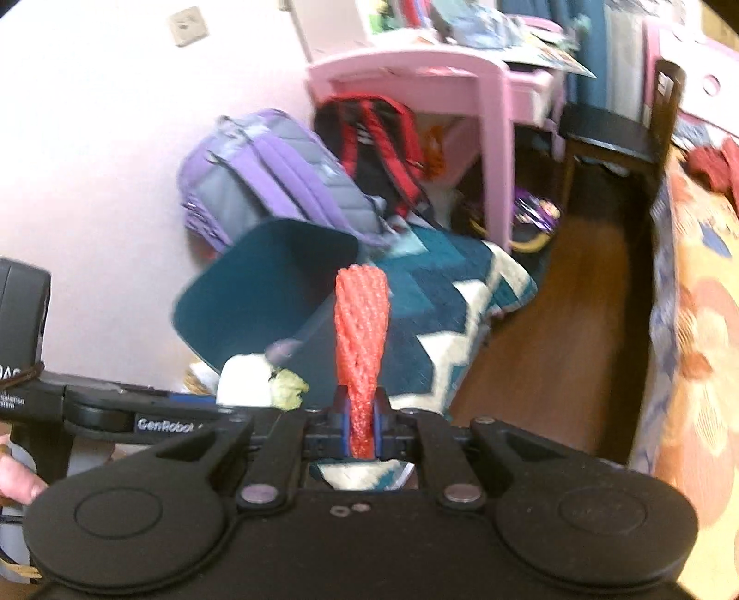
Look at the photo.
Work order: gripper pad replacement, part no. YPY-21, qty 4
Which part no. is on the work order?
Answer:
YPY-21
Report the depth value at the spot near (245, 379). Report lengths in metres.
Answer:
0.226 meters
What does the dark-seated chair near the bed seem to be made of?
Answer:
Its frame looks like wood.
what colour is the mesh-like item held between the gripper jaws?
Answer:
Red-orange
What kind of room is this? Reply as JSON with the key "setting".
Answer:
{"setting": "bedroom"}
